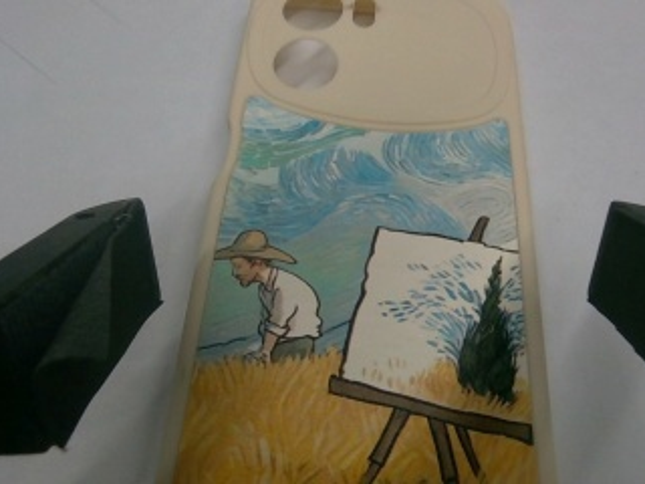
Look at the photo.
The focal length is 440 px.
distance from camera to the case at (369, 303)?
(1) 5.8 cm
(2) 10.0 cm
2
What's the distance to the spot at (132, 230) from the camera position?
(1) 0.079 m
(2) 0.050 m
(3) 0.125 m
1
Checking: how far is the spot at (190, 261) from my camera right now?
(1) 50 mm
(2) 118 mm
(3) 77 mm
2
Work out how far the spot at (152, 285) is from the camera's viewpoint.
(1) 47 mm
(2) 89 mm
2
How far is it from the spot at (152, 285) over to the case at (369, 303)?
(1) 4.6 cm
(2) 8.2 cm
1
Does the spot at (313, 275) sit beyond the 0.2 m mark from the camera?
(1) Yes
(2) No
2
